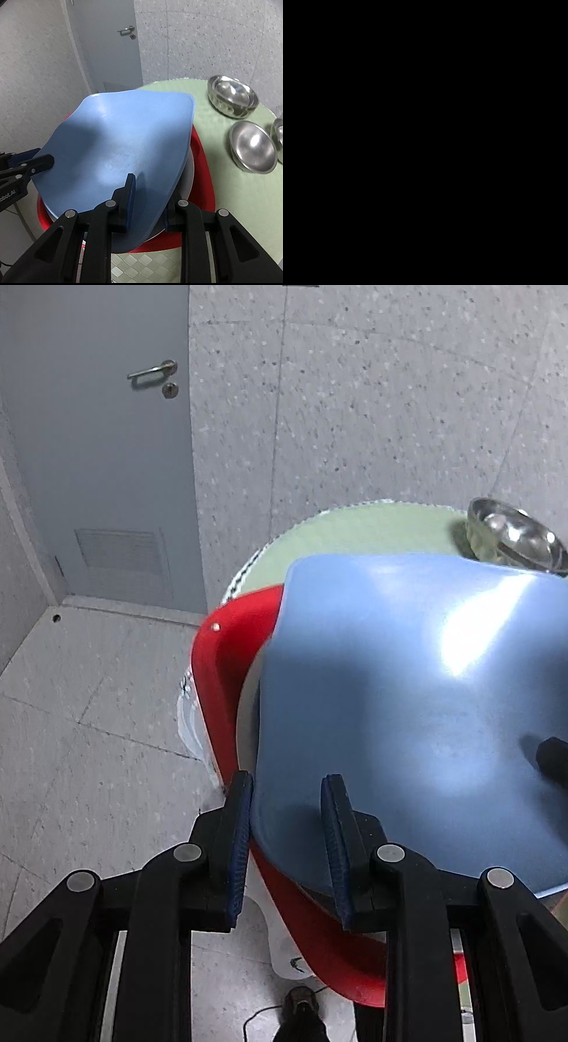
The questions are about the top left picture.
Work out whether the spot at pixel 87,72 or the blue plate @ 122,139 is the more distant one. The spot at pixel 87,72.
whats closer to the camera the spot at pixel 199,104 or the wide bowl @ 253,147 The wide bowl @ 253,147.
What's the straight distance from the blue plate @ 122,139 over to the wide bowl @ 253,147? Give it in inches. Approximately 10.3 in.
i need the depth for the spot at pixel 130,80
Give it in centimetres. Approximately 128.1 cm.
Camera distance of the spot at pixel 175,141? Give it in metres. Approximately 0.136 m.
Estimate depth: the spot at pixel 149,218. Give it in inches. Approximately 3.4 in.
